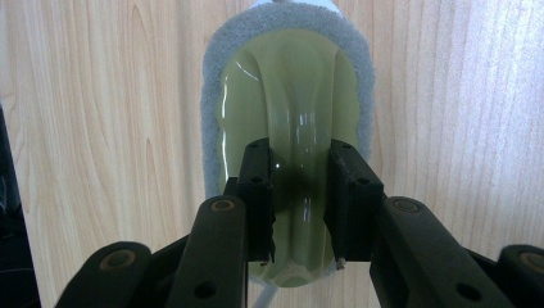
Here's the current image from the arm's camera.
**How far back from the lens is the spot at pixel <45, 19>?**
0.231 m

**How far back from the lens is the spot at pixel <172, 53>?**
0.196 m

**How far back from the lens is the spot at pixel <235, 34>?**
0.123 m

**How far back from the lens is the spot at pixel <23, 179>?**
0.292 m

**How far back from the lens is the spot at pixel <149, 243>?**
0.248 m

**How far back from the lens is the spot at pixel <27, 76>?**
0.255 m

